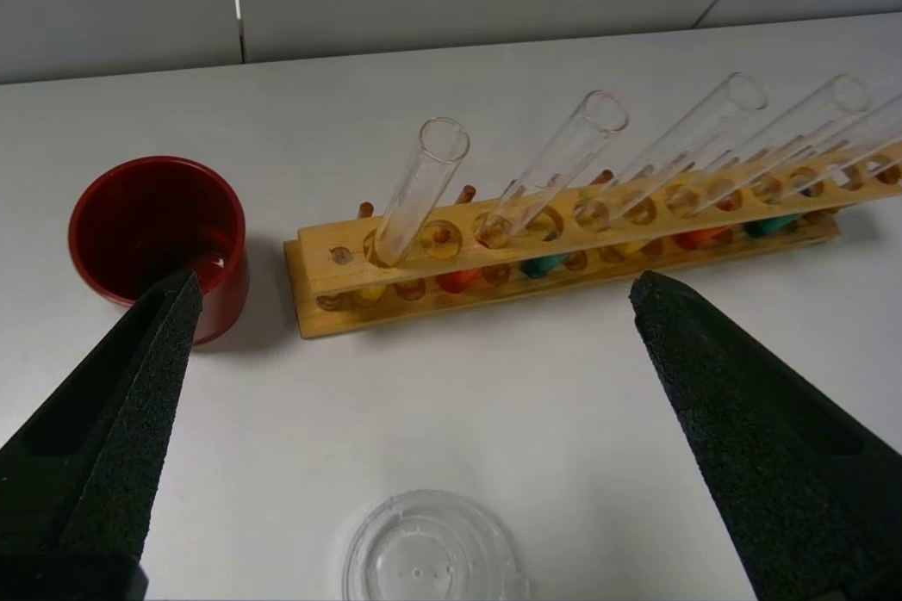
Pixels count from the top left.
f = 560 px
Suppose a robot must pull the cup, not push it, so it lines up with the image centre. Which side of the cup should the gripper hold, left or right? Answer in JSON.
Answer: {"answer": "right"}
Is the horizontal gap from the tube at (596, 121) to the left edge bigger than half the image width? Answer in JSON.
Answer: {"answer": "yes"}
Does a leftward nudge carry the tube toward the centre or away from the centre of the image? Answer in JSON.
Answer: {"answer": "toward the centre"}
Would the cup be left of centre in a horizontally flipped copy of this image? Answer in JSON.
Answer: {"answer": "no"}
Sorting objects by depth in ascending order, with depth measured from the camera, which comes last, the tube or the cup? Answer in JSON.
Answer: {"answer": "the cup"}
